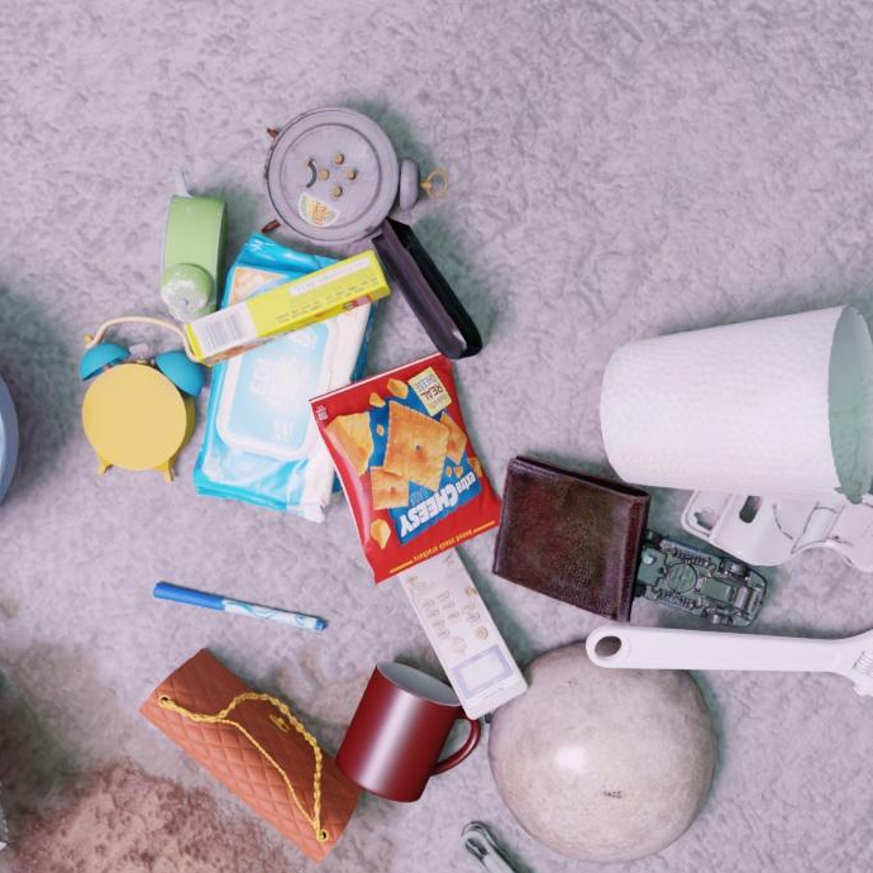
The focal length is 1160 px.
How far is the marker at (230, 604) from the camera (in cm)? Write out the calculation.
Edge pixels: (153, 588), (326, 627)
True size across the view: about 14.2 cm
Apparent size = sqrt((326 - 153)^2 + (627 - 588)^2) = 177 px
Distance = focal length * true size / apparent size = 1160 * 14.2 / 177 = 93.1 cm
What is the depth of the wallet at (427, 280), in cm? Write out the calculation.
Edge pixels: (382, 222), (472, 356)
True size across the view: about 12.1 cm
Apparent size = sqrt((472 - 382)^2 + (356 - 222)^2) = 161 px
Distance = focal length * true size / apparent size = 1160 * 12.1 / 161 = 87.2 cm
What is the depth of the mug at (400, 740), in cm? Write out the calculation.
Edge pixels: (433, 676), (379, 796)
True size across the view: about 10.2 cm
Apparent size = sqrt((433 - 379)^2 + (796 - 676)^2) = 132 px
Distance = focal length * true size / apparent size = 1160 * 10.2 / 132 = 89.6 cm
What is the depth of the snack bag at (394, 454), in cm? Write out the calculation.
Edge pixels: (377, 373), (444, 553)
True size across the view: about 14.5 cm
Apparent size = sqrt((444 - 377)^2 + (553 - 373)^2) = 192 px
Distance = focal length * true size / apparent size = 1160 * 14.5 / 192 = 87.6 cm
